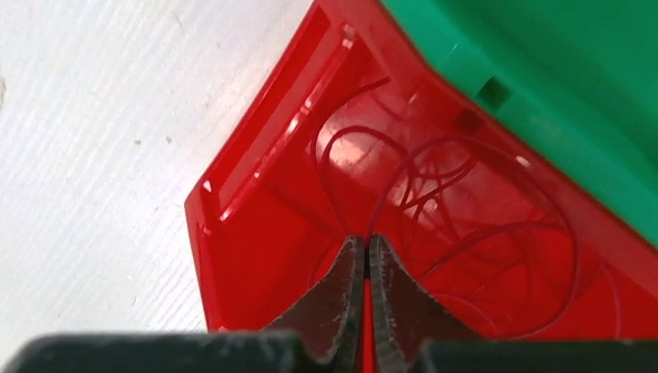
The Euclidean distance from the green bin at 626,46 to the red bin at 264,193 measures 5.7 inches.
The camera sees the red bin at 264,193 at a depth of 7.5 inches.
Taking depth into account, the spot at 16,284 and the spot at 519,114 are 12.3 inches apart.
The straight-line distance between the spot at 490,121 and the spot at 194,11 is 5.6 inches.
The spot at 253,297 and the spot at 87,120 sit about 5.0 inches from each other.
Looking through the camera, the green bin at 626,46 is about 6.6 inches away.
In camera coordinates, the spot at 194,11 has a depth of 8.1 inches.
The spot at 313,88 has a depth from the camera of 6.3 inches.
